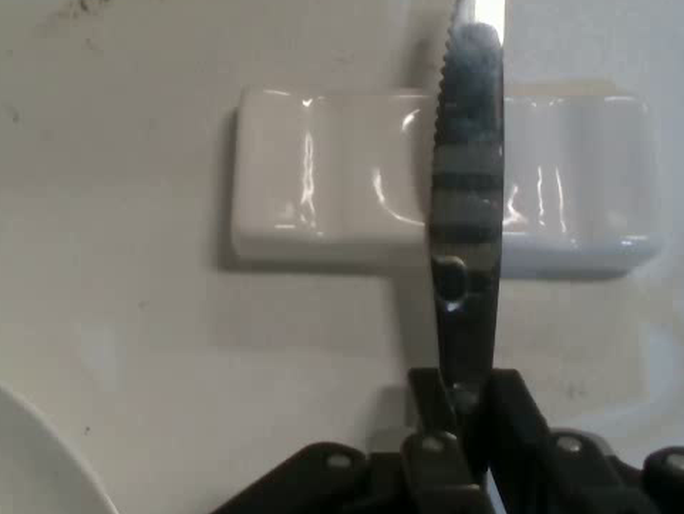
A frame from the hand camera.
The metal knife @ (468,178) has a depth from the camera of 7.6 in.
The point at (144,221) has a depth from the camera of 8.1 in.
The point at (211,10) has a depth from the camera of 8.5 in.
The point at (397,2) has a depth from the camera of 8.7 in.
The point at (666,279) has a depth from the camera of 8.3 in.
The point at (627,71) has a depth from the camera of 8.7 in.
